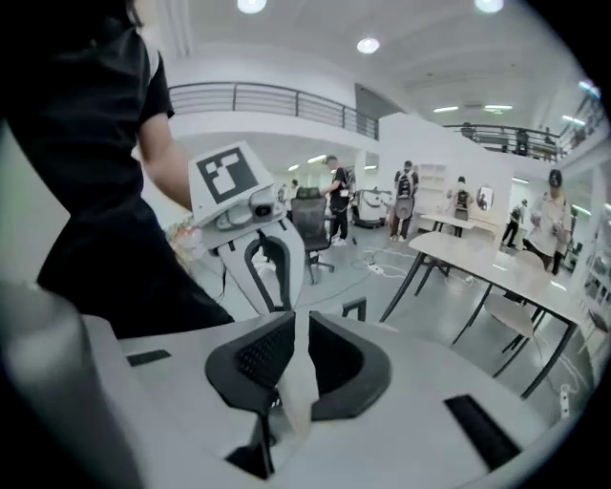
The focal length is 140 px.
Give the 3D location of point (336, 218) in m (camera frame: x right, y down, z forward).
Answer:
(0.550, -0.451, 2.566)

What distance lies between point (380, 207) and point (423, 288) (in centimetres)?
310.9

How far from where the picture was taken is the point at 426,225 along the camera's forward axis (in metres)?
3.585

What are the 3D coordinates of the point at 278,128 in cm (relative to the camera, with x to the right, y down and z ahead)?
(-64.8, -266.1, 280.4)

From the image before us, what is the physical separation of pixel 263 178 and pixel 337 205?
7.982 ft

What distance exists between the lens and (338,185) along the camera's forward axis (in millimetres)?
2295

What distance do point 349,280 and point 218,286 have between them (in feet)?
5.518

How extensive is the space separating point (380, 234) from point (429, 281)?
1.946 meters

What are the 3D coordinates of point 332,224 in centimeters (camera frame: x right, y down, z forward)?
(52.3, -35.8, 280.4)

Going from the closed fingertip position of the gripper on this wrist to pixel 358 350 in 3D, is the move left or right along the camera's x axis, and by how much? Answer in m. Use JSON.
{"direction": "right", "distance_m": 0.027}

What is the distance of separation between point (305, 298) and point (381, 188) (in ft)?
15.548

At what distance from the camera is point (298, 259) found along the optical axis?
18.2cm

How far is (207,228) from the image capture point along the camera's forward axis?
152 mm

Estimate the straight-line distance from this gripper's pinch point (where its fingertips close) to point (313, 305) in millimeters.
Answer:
1362

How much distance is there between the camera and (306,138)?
3217 mm

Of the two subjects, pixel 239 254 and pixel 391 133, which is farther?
pixel 391 133

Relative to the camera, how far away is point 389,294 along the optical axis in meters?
1.415

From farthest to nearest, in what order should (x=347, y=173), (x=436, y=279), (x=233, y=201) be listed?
(x=347, y=173) > (x=436, y=279) > (x=233, y=201)

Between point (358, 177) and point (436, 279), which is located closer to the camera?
point (436, 279)

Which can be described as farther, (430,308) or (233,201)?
(430,308)

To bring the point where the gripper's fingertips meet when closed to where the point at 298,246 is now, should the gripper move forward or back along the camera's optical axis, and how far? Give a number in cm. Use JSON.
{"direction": "forward", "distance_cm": 8.0}

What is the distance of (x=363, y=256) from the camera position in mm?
2281

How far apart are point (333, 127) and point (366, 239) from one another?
3.195m

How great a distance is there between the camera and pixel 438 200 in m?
2.979

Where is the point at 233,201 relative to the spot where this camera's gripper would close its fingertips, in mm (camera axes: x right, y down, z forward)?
(-68, -97, 31)

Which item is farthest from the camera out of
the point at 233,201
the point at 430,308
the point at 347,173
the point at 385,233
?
the point at 385,233

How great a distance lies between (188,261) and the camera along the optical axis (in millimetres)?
2160
